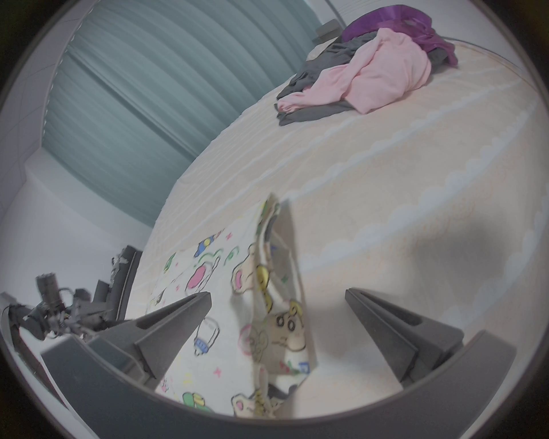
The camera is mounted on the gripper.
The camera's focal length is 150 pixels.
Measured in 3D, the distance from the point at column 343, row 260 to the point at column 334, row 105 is 24.0 cm.
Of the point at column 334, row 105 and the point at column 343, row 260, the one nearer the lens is the point at column 343, row 260.
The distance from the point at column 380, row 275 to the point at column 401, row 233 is 3.3 cm.
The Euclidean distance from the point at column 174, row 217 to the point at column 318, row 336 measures 61.0 cm.
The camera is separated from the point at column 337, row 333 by 7.7 cm.
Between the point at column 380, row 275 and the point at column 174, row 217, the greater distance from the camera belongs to the point at column 174, row 217.
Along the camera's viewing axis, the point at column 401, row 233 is 8.2 cm out.
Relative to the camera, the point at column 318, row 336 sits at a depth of 8.3 cm.
